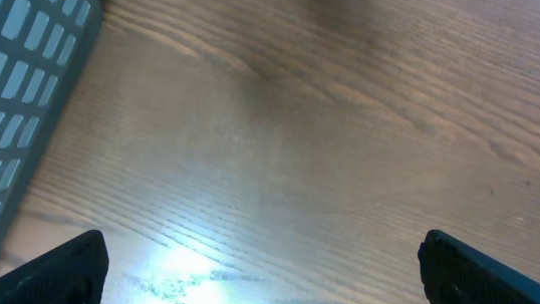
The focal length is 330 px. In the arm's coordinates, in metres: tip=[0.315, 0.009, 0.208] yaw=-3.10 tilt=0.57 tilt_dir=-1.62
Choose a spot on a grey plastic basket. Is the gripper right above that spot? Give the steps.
Grey plastic basket: at (20, 13)
Where the gripper would land: (244, 193)
Offset right in the image: about -0.142 m
Offset up in the image: about 0.117 m
Image right, in the arm's axes = (cos(yaw), sin(yaw)) = (cos(-3.10), sin(-3.10)) = (-0.999, -0.042)
Image up, in the arm's axes = (-sin(yaw), cos(yaw)) = (0.042, -0.999)
Move = offset right * image right + offset up * image up = -0.142 * (-0.999, -0.042) + 0.117 * (0.042, -0.999) = (0.147, -0.111) m
Target = tip + move = (0.315, 0.009) + (0.147, -0.111) = (0.462, -0.102) m
Distance to move = sqrt(0.147^2 + (-0.111)^2) = 0.184 m
Lined up (within 0.02 m)? 0.184 >= 0.02, so no
